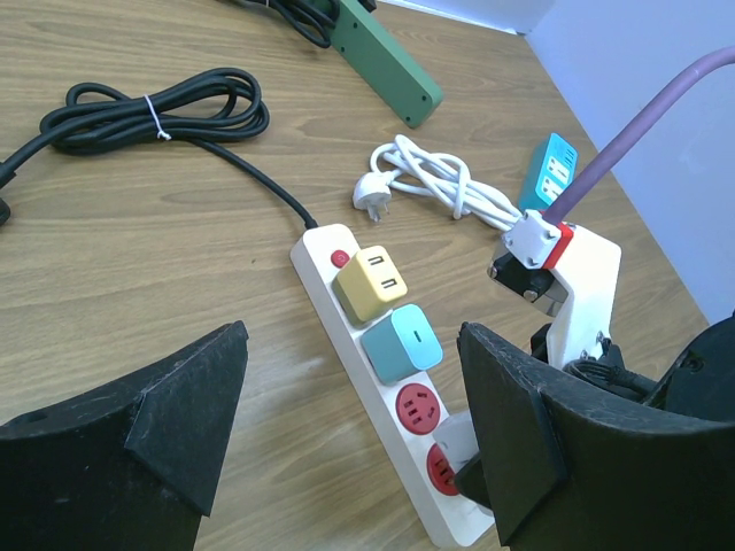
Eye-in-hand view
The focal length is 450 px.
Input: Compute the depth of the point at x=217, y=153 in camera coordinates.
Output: Roughly 14.5 in from the viewpoint.
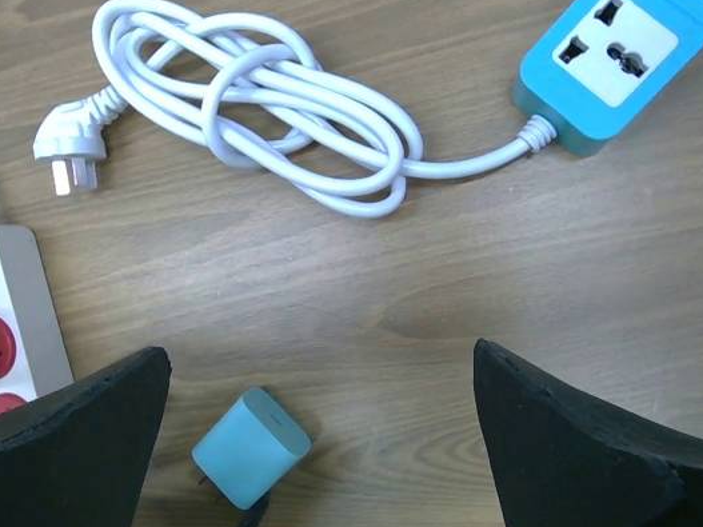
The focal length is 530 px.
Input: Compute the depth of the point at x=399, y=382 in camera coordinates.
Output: Roughly 10.3 in from the viewpoint.
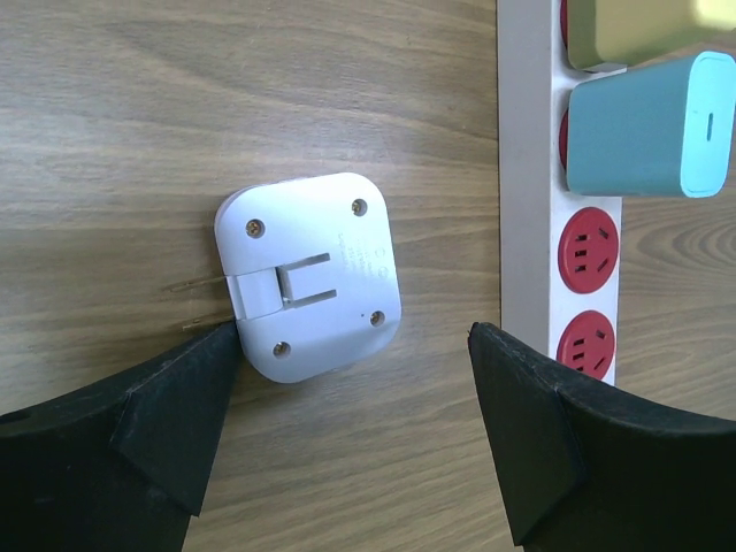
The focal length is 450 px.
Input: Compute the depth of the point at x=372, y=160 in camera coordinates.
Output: Roughly 6.6 in from the viewpoint.
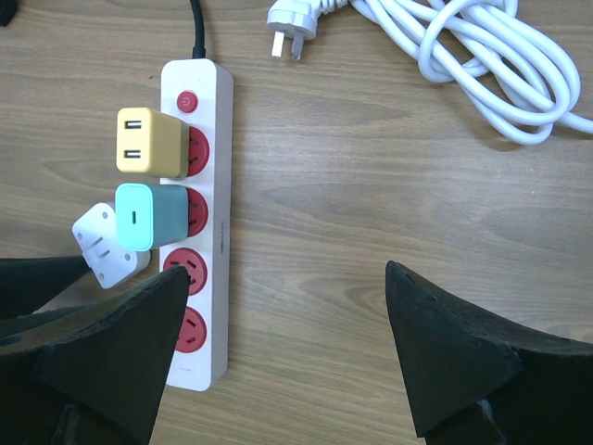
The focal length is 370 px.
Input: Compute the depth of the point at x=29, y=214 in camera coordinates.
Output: Roughly 13.6 in from the viewpoint.
